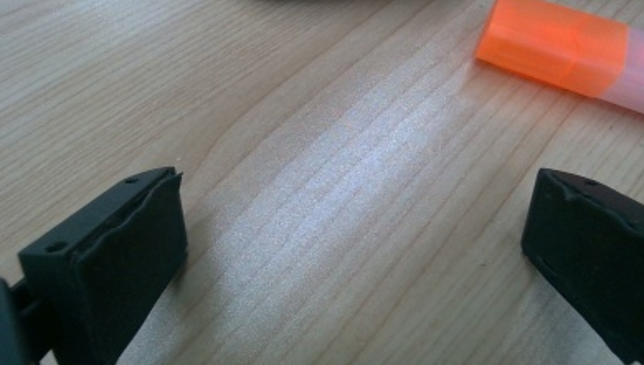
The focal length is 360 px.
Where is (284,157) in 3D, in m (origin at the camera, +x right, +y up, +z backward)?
(-0.011, 0.007, -0.109)

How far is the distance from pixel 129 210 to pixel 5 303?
23 millimetres

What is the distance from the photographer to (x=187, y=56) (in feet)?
0.411

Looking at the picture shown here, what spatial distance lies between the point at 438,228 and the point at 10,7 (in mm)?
170

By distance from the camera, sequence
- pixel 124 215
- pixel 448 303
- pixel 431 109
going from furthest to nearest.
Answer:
pixel 431 109, pixel 448 303, pixel 124 215

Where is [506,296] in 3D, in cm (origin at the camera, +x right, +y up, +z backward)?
(4.8, -3.0, -9.1)

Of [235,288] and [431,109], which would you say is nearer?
[235,288]

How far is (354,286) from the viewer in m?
0.093

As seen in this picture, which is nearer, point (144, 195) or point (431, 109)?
point (144, 195)

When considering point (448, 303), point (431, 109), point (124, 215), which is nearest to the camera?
point (124, 215)

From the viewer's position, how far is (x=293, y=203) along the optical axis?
10.3 cm

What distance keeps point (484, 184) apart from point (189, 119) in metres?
0.093

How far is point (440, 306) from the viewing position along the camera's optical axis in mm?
90

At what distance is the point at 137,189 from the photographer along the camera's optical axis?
0.075 metres

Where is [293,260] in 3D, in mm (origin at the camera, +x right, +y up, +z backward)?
(-8, -21, -96)

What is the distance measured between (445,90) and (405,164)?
0.031m

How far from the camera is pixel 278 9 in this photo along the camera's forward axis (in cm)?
13.4

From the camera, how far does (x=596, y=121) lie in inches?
4.41

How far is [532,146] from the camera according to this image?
10.9 centimetres

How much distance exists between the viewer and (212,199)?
10.4cm

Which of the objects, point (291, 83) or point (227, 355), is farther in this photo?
point (291, 83)

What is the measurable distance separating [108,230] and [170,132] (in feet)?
0.179

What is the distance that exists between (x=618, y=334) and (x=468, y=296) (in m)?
0.033
